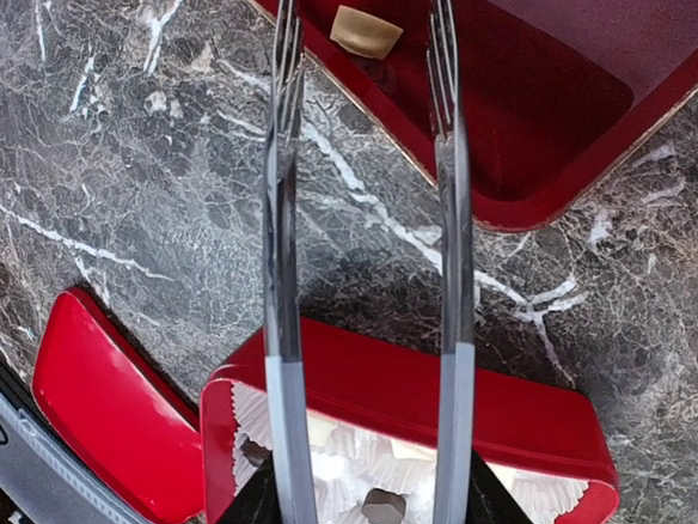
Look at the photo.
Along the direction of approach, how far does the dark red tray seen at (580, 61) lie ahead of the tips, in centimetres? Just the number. 9.5
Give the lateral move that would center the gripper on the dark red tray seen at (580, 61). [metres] right: 0.083
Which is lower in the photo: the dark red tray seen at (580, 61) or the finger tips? the finger tips
